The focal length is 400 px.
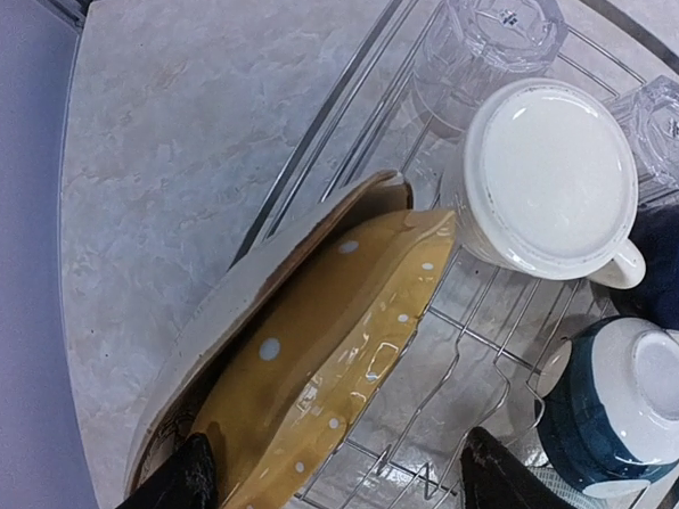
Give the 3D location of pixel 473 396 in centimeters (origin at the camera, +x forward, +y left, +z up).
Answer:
(27.7, -10.0, -10.6)

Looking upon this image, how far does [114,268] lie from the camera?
302mm

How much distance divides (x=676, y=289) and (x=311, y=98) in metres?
0.280

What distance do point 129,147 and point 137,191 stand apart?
4.2 cm

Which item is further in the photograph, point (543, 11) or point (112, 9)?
point (112, 9)

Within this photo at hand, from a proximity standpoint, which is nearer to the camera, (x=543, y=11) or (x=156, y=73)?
(x=543, y=11)

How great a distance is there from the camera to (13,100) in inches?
10.71

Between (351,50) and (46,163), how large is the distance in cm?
31.2

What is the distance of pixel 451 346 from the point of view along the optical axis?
279mm

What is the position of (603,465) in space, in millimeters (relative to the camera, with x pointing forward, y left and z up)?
(158, -137, -109)

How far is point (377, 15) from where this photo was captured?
0.289 m

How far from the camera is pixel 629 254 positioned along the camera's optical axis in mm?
178

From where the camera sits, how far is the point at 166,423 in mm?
89

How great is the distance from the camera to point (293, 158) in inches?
11.47

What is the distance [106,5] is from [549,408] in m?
0.513

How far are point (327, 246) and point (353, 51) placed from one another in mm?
228

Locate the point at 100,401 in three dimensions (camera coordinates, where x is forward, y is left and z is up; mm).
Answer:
(301, 214, -132)

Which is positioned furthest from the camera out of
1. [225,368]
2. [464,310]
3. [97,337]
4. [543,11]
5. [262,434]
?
[97,337]

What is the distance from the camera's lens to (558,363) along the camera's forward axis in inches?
8.17

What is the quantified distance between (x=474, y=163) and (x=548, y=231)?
4.6cm

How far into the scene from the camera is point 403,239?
0.119 m

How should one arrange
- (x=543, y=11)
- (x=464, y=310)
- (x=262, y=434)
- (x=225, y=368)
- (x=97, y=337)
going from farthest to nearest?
(x=97, y=337)
(x=464, y=310)
(x=543, y=11)
(x=225, y=368)
(x=262, y=434)

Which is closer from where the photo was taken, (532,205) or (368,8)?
(532,205)
